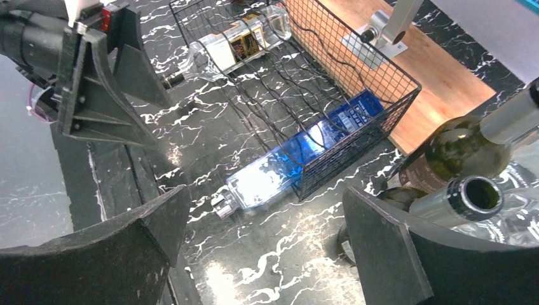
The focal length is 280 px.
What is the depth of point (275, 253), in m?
0.432
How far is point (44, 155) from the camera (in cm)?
52.5
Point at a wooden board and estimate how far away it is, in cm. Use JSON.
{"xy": [455, 91], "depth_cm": 51.5}
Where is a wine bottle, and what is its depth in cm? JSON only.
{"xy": [260, 30], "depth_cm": 52.0}
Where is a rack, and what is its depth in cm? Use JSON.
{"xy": [286, 88], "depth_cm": 55.3}
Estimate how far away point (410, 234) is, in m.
0.080
